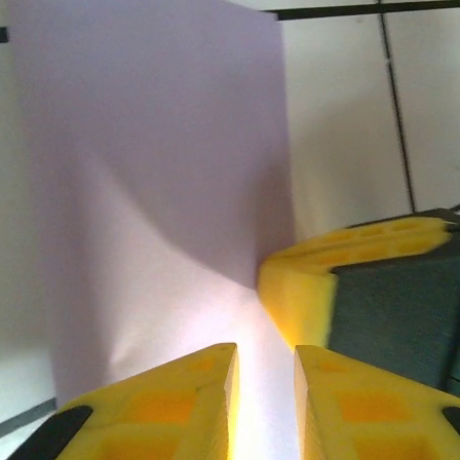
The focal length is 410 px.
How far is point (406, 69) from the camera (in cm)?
18.4
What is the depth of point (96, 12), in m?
0.115
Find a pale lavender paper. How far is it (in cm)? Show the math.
Location: (152, 90)
Endpoints: (40, 219), (290, 203)
Apparent size = √((290 − 40)² + (219 − 203)²) = 251 px
Physical size ≈ 8.4 cm
Distance = focal length × physical size / apparent size = 410 × 8.4 / 251 = 13.7 cm
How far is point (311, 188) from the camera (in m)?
0.159
